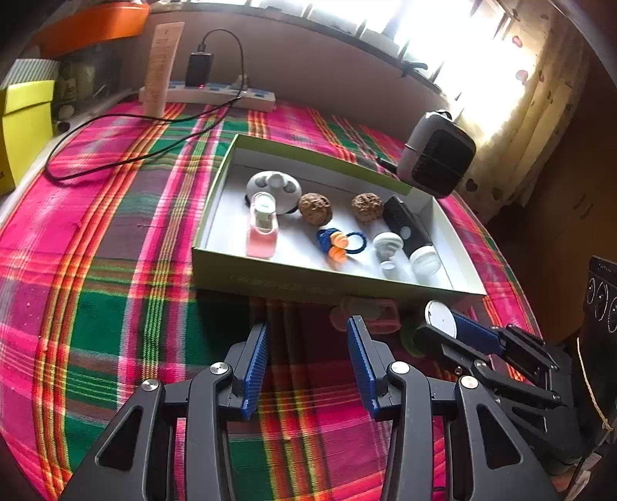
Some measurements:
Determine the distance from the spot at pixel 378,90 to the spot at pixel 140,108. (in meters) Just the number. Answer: 0.555
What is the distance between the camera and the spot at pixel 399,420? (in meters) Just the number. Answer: 0.055
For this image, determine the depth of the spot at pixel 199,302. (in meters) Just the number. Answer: 0.126
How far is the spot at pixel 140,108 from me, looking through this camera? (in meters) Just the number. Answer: 0.250
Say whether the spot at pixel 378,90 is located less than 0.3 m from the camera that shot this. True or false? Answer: false
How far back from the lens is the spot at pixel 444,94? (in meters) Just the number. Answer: 0.527
